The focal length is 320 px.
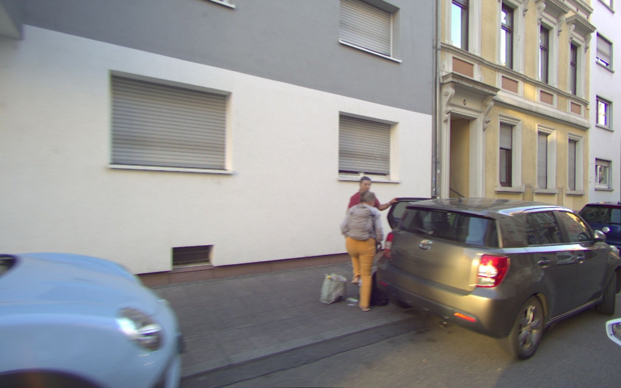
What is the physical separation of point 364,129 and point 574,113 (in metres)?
11.2

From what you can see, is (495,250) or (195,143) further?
(195,143)

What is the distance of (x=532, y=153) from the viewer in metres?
11.3

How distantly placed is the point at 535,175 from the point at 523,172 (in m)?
1.12

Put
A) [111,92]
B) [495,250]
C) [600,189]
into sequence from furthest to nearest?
[600,189]
[111,92]
[495,250]

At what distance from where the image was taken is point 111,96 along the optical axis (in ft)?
15.5

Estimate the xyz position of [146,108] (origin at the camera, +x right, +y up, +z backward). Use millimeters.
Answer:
(-2593, 1324, -4968)

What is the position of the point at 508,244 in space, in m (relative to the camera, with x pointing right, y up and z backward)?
(1.90, -0.45, -3.10)

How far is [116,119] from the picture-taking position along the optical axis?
15.6 feet

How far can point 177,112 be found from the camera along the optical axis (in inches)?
205

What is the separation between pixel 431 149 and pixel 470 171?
6.81 ft

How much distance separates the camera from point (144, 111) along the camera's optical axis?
4957 millimetres

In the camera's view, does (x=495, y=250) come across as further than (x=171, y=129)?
No

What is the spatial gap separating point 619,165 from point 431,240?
62.2 feet

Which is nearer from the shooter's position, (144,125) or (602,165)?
(144,125)

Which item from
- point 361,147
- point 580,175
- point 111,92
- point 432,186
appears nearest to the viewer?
point 111,92

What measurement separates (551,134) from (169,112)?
1333 centimetres

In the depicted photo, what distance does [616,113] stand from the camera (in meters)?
15.8

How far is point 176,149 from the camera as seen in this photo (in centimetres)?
522

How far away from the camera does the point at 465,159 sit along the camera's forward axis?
9.67 meters

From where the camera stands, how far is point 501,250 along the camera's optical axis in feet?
9.91

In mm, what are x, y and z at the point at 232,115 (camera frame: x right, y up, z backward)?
(-1363, 1315, -5417)

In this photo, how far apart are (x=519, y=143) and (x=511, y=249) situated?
9.48 metres
